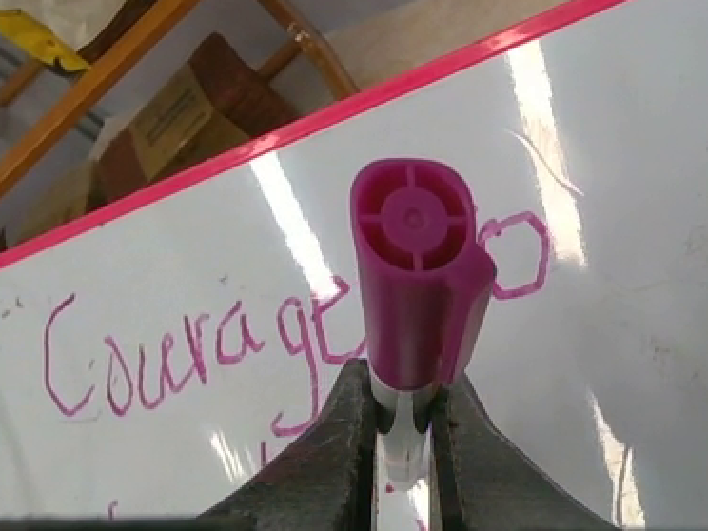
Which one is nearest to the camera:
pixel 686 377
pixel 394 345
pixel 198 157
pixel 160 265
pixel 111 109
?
pixel 394 345

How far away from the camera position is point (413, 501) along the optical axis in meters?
0.22

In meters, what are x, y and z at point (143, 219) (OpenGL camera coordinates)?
(-0.074, 0.016, -0.273)

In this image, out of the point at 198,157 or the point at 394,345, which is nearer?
the point at 394,345

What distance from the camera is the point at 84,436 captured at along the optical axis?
29.8cm

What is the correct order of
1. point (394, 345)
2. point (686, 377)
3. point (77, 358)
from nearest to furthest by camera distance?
point (394, 345), point (686, 377), point (77, 358)

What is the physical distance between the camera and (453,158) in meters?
0.21

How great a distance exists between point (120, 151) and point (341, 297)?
445mm

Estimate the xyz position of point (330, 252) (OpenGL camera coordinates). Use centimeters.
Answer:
(-0.7, 0.4, -23.1)

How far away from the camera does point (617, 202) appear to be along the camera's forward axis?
18.2cm

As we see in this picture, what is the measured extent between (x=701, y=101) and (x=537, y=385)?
0.08 meters

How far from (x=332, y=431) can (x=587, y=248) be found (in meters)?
0.10

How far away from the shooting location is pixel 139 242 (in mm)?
275

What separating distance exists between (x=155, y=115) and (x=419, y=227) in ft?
1.88

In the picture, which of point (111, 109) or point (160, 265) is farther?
point (111, 109)

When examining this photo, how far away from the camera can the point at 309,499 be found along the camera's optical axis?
8.3 centimetres

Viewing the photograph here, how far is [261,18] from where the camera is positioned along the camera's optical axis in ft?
2.13

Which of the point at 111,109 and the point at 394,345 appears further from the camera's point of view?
the point at 111,109

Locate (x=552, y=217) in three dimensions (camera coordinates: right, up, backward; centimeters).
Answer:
(5.2, 1.2, -19.1)

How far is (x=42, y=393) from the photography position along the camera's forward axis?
31.0 centimetres

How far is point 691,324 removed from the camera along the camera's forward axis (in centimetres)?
17.3

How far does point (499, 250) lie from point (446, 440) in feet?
0.34

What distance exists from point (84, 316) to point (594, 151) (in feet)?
0.66
